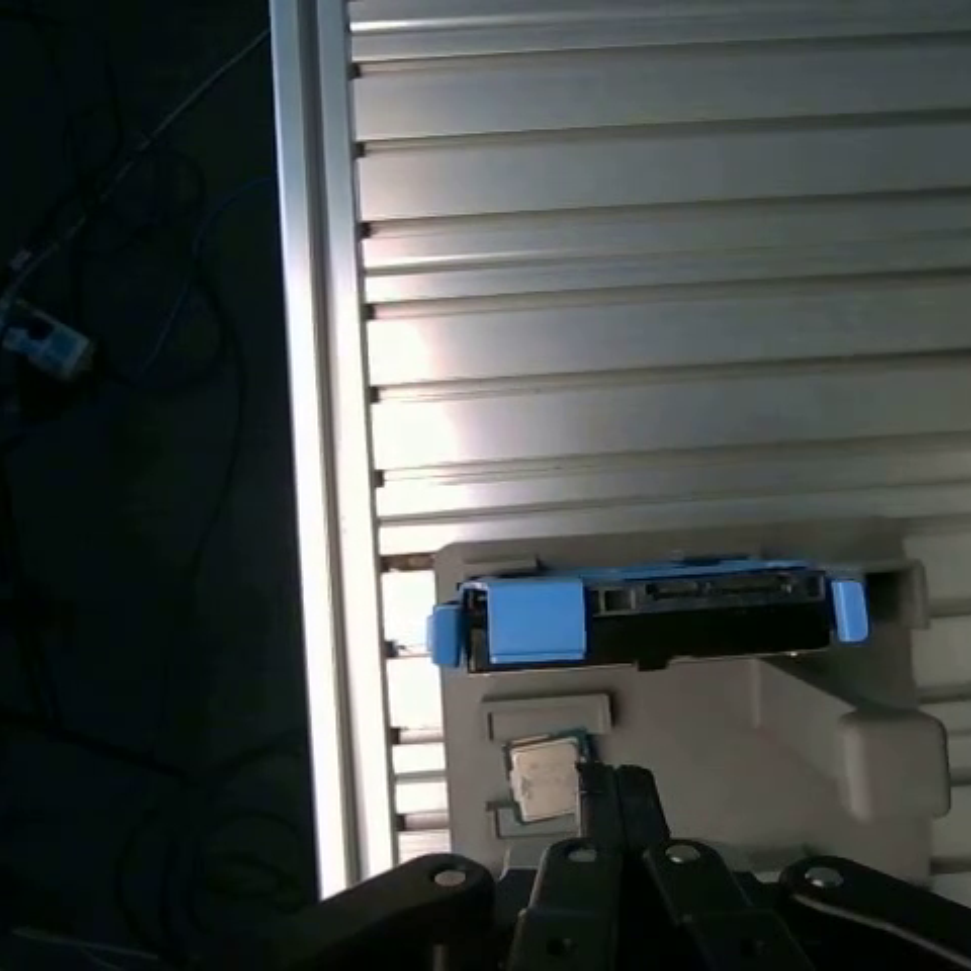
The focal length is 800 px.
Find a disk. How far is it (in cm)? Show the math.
Pixel: (644, 615)
Edges: (429, 632), (863, 601)
Span in the image = √((863 − 429)² + (632 − 601)²) = 435 px
True span ≈ 11.4 cm
Distance from the camera = focal length × true span / span in the image = 800 × 11.4 / 435 = 21.0 cm
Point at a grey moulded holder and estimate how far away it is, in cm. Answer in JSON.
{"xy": [846, 749], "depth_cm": 23.2}
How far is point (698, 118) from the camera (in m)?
0.387
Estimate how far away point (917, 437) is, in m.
0.381
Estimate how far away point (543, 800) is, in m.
0.349
